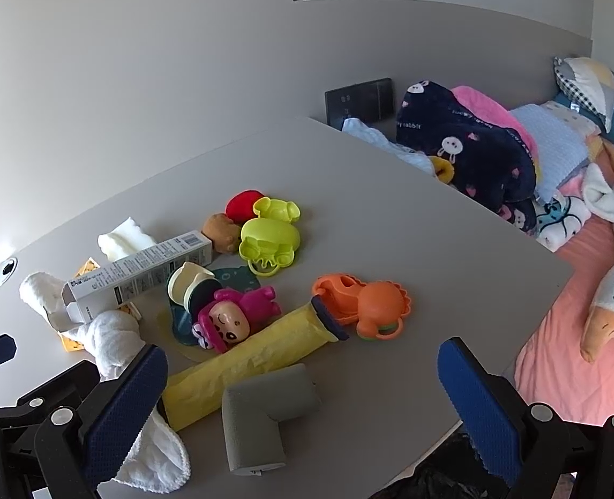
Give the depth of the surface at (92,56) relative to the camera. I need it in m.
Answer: 0.314
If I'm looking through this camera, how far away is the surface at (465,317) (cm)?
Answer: 24.3
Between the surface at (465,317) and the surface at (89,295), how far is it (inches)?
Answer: 11.9
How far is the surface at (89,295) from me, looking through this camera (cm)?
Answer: 21.7
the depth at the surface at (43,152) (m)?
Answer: 0.340
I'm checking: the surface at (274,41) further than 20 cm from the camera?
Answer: Yes
